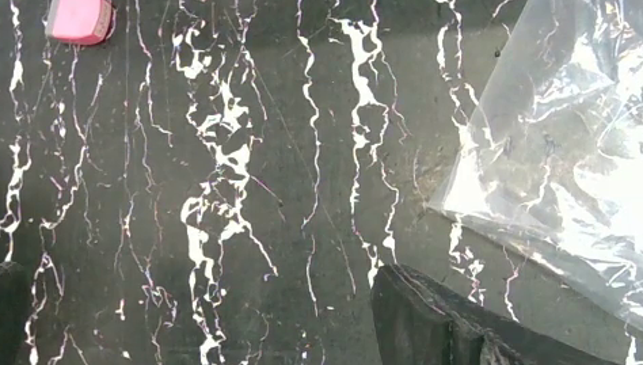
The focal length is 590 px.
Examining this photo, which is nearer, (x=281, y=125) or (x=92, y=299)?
(x=281, y=125)

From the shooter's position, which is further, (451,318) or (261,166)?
(261,166)

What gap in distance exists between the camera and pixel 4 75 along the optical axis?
514 millimetres

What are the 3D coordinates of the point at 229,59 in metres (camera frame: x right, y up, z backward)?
(-0.069, 0.092, -0.437)

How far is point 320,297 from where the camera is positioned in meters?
0.39

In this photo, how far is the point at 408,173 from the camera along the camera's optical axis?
384 millimetres

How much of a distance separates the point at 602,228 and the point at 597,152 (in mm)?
42

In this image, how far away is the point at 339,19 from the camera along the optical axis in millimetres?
414

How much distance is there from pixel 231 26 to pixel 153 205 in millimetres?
148

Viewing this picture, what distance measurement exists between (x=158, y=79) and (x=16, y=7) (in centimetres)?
18.6

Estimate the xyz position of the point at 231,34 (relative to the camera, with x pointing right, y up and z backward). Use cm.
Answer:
(-6.9, 11.1, -44.0)

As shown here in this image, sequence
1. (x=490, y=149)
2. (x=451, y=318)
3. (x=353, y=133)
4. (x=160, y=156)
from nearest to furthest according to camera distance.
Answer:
(x=451, y=318), (x=490, y=149), (x=353, y=133), (x=160, y=156)

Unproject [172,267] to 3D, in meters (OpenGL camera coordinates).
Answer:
(-0.112, -0.064, -0.430)

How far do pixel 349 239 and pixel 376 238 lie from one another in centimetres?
1.8

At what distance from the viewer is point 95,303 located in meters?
0.45

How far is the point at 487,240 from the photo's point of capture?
1.196ft

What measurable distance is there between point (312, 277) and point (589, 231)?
16.3cm

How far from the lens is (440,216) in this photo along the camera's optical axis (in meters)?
0.38

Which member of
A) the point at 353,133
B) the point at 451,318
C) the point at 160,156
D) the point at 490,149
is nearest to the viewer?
the point at 451,318

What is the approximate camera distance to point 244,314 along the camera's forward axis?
0.41 m

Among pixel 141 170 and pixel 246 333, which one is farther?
pixel 141 170

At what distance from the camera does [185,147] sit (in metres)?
0.44

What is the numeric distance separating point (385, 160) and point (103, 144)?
0.762 feet
